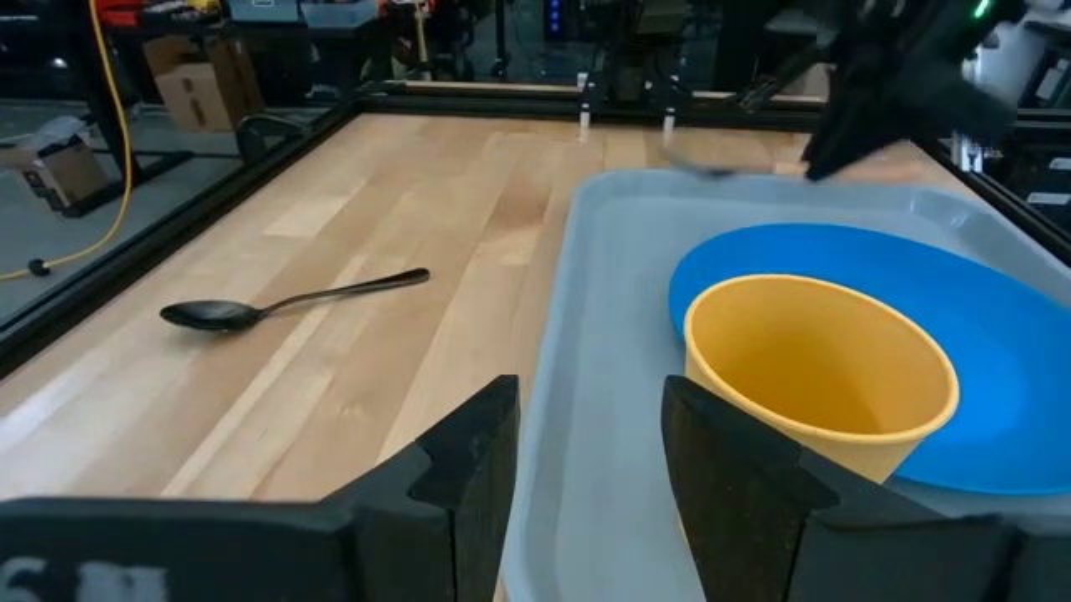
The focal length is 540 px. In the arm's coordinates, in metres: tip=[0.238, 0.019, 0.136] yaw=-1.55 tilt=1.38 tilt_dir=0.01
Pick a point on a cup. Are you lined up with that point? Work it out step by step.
Cup: pixel (809, 353)
Where the gripper would land if it went straight down: below the image
Error right in the image ≈ 0.096 m
Error up in the image ≈ 0.086 m
Image right, in the arm's axes = (cos(yaw), sin(yaw)) = (cos(-1.55), sin(-1.55)) = (0.021, -1.000)
Image up, in the arm's axes = (-sin(yaw), cos(yaw)) = (1.000, 0.021)
Move = error right × image right + error up × image up = 0.096 × (0.021, -1.000) + 0.086 × (1.000, 0.021) = (0.088, -0.094) m
New position = tip + move = (0.238, 0.019) + (0.088, -0.094) = (0.326, -0.075) m
Distance to move = √(0.088² + (-0.094)²) = 0.129 m
Lined up (within 0.02 m)? 0.129 ≥ 0.02, so no
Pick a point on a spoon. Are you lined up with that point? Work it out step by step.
Spoon: pixel (194, 315)
Where the gripper would land if it went straight down: below the image
Error right in the image ≈ -0.221 m
Error up in the image ≈ 0.199 m
Image right, in the arm's axes = (cos(yaw), sin(yaw)) = (cos(-1.55), sin(-1.55)) = (0.021, -1.000)
Image up, in the arm's axes = (-sin(yaw), cos(yaw)) = (1.000, 0.021)
Move = error right × image right + error up × image up = -0.221 × (0.021, -1.000) + 0.199 × (1.000, 0.021) = (0.194, 0.225) m
New position = tip + move = (0.238, 0.019) + (0.194, 0.225) = (0.432, 0.244) m
Distance to move = √(0.194² + 0.225²) = 0.297 m
Lined up (within 0.02 m)? 0.297 ≥ 0.02, so no
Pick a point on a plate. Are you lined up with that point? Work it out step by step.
Plate: pixel (998, 452)
Where the gripper would land if it went straight down: below the image
Error right in the image ≈ 0.212 m
Error up in the image ≈ 0.101 m
Image right, in the arm's axes = (cos(yaw), sin(yaw)) = (cos(-1.55), sin(-1.55)) = (0.021, -1.000)
Image up, in the arm's axes = (-sin(yaw), cos(yaw)) = (1.000, 0.021)
Move = error right × image right + error up × image up = 0.212 × (0.021, -1.000) + 0.101 × (1.000, 0.021) = (0.105, -0.210) m
New position = tip + move = (0.238, 0.019) + (0.105, -0.210) = (0.343, -0.191) m
Distance to move = √(0.105² + (-0.210)²) = 0.235 m
Lined up (within 0.02 m)? 0.235 ≥ 0.02, so no
